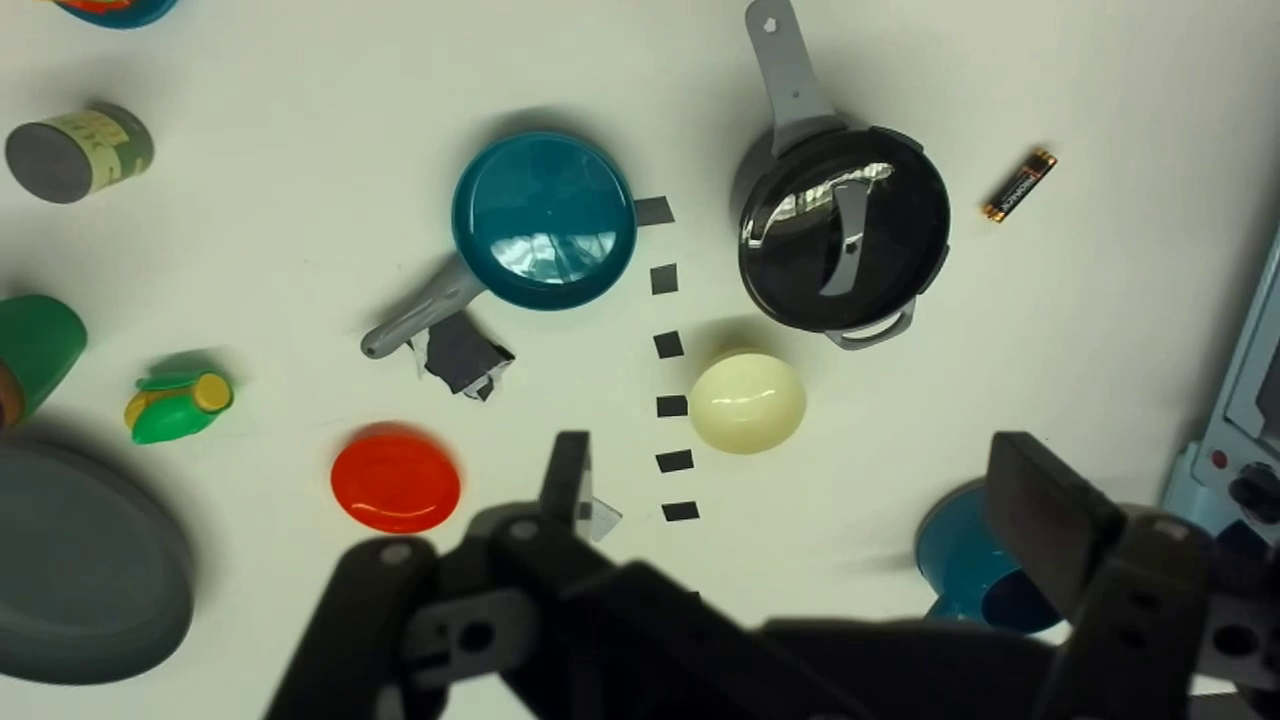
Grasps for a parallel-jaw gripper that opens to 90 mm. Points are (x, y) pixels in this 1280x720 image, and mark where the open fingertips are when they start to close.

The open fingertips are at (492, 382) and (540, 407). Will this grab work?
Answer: No

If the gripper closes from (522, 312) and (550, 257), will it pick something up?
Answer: Yes

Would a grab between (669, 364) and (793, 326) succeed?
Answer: No

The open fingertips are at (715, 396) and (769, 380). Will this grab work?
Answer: No

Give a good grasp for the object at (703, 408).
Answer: [[682, 403], [803, 372]]

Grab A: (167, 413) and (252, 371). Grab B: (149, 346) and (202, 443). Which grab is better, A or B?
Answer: B

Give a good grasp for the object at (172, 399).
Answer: [[163, 347], [208, 440]]

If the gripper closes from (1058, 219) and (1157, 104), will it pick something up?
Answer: No

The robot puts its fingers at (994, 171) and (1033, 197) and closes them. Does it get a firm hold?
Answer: Yes

